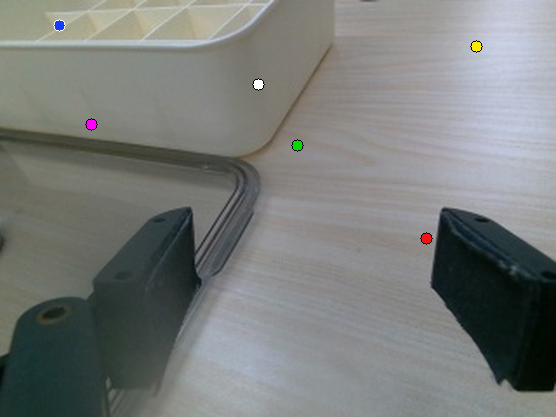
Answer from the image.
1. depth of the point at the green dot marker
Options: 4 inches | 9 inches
9 inches
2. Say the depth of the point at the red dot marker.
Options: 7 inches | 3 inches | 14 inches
7 inches
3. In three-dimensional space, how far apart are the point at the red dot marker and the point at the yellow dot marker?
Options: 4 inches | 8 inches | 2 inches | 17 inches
8 inches
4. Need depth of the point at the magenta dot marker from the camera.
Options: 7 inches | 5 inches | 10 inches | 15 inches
10 inches
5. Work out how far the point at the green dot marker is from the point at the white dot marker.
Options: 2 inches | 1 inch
2 inches
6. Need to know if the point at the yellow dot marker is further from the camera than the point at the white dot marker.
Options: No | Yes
Yes
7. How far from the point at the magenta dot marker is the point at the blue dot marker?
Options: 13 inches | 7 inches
7 inches
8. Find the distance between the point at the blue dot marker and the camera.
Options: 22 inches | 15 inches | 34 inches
15 inches
